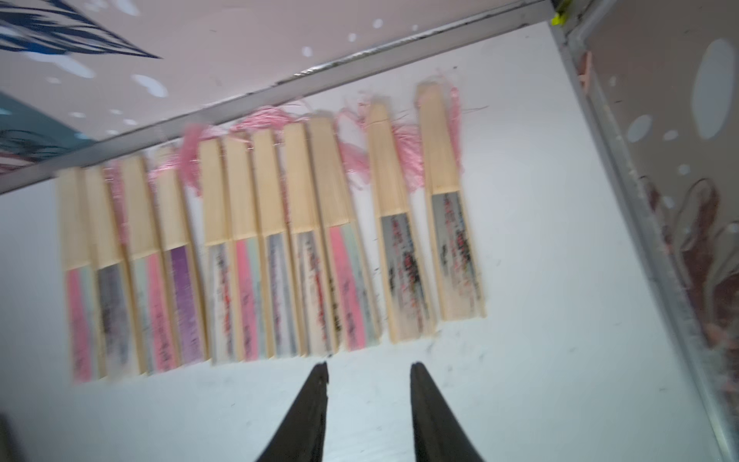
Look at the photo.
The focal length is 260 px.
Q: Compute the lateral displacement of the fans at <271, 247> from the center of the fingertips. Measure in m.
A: left: 0.093 meters
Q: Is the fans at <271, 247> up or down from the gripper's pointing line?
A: down
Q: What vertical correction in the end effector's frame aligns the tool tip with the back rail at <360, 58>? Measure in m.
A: up: 0.117 meters
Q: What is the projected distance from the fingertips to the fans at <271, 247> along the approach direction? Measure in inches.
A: 5.9 inches
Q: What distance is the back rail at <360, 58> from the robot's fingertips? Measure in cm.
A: 29.9 centimeters
